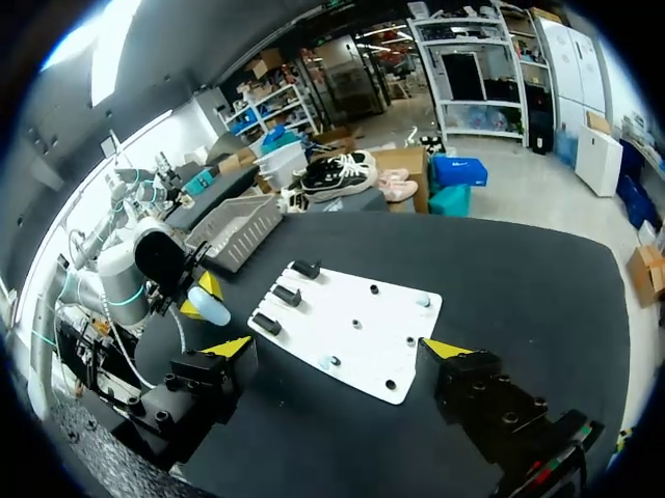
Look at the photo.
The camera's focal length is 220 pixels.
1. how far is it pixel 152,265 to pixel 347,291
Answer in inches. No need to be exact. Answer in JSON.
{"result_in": 12}
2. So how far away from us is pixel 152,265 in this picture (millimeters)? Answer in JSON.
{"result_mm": 229}
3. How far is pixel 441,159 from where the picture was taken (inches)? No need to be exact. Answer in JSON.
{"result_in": 46}
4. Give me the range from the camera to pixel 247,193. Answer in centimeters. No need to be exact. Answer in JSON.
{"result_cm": 147}
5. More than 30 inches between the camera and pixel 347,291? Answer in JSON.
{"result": false}
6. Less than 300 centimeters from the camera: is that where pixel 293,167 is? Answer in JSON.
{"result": true}
